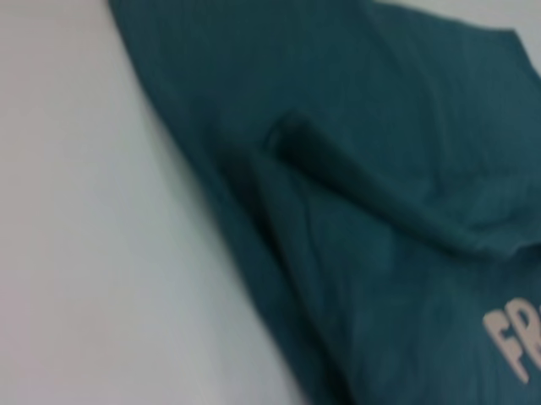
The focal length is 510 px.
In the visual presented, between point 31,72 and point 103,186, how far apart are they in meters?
0.079

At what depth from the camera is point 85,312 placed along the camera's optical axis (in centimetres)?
23.6

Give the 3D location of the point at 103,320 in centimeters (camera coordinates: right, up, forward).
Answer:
(-7.4, -5.3, 23.9)

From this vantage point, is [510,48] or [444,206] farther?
[510,48]

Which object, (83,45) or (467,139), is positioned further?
(467,139)

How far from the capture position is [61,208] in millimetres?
255

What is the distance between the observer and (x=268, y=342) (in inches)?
10.77

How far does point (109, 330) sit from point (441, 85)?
0.403 m

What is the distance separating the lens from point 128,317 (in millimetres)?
245

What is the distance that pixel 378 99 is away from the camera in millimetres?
449

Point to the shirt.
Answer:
[380, 169]

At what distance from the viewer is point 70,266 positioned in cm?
24.3

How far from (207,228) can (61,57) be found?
13.2 cm

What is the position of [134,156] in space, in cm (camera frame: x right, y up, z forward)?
(-7.3, 2.7, 29.0)

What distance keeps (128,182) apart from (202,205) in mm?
43

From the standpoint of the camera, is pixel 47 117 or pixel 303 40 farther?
pixel 303 40

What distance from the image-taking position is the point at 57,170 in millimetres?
264

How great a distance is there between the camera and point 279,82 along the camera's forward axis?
400mm
